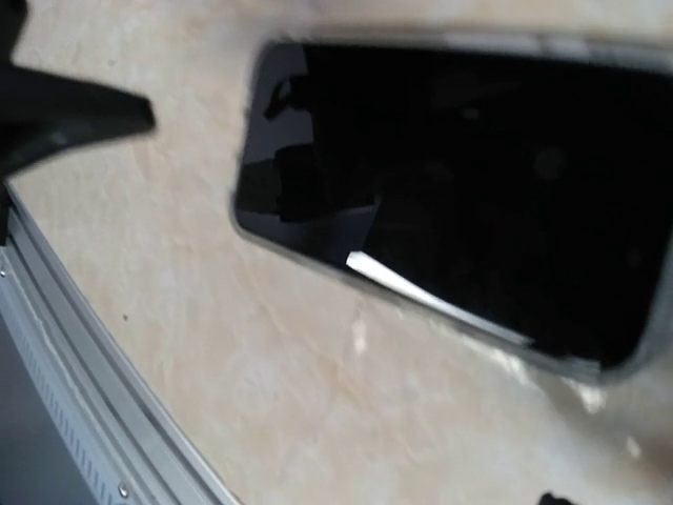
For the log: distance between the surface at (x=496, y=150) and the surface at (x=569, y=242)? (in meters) 0.03
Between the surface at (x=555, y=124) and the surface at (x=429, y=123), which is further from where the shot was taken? surface at (x=429, y=123)
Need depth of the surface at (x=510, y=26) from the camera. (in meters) 0.13
